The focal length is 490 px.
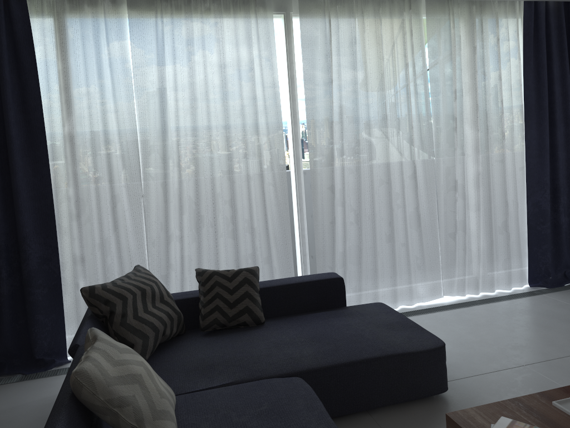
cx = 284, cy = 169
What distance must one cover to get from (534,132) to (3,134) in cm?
432

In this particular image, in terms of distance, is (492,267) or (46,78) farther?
(492,267)

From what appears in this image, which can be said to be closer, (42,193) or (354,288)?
(42,193)

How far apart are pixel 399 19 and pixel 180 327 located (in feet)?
9.56

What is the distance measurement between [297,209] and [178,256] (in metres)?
1.01

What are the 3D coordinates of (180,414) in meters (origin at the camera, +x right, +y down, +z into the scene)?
(-0.43, 1.00, 2.02)

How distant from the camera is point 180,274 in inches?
146

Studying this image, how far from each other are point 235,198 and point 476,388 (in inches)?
80.5

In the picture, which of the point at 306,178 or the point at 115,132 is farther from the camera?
the point at 306,178

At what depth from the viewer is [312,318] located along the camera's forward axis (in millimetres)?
3078

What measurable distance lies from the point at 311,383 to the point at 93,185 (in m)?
2.11

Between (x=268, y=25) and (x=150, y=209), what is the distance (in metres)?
1.68

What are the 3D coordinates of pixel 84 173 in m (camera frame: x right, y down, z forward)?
(-1.45, 0.03, 3.55)

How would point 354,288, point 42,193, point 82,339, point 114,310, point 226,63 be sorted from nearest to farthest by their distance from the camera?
point 82,339, point 114,310, point 42,193, point 226,63, point 354,288

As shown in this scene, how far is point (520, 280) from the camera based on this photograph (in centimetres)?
442

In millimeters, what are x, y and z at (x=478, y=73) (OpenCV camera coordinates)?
(1695, -847, 4309)

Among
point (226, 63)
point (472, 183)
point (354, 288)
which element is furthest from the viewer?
point (472, 183)

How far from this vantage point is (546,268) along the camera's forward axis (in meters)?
4.46

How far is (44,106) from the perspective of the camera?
11.4ft

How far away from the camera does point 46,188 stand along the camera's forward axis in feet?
11.2

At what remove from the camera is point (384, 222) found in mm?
4089

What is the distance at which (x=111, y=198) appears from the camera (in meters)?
3.55

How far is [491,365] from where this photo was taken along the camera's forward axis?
2978 mm
